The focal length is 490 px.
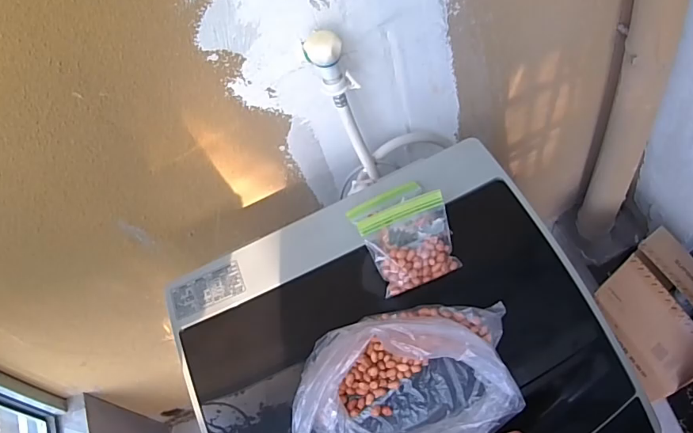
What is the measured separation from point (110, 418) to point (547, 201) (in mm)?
1414

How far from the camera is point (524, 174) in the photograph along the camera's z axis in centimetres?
116.0

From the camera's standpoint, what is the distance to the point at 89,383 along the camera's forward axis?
111.5 cm

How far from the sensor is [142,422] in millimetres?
1389

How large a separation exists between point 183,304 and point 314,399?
28.2 cm

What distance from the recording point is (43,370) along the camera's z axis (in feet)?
3.219

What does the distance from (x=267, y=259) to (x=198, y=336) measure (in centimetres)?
15.3

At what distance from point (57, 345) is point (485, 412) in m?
0.913

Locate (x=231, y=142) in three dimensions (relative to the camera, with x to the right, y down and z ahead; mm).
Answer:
(-172, -111, 705)

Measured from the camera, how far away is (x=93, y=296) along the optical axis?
85.7 cm

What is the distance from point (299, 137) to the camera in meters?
0.754

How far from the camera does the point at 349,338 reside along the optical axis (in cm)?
53.2

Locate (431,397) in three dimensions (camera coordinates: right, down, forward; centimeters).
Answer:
(10.5, 21.9, 55.4)

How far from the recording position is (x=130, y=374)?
1.155m

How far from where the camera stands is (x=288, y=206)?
872 millimetres

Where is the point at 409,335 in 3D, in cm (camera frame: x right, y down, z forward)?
(7.0, 13.0, 51.5)
